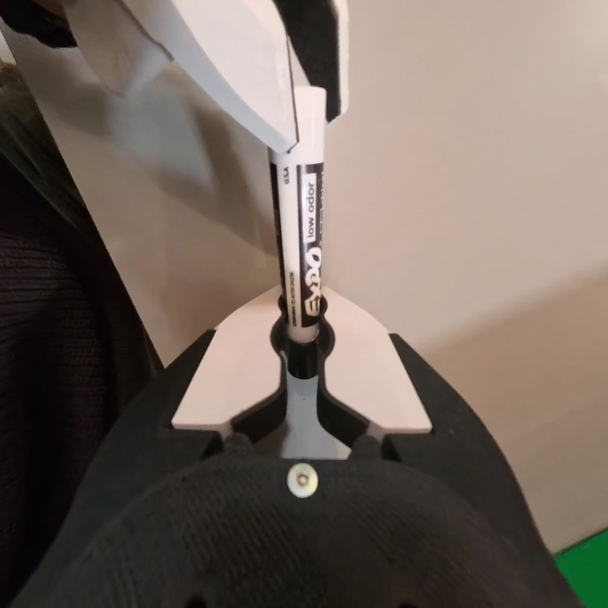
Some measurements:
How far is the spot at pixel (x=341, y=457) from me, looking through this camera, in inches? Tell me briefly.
Approximately 5.9 inches.
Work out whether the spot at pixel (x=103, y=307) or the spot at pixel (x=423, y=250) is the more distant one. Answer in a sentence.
The spot at pixel (x=103, y=307) is further away.
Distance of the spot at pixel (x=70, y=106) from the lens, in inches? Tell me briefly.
About 5.7 inches from the camera.
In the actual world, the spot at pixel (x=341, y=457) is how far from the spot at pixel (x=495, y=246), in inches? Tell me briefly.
6.2 inches
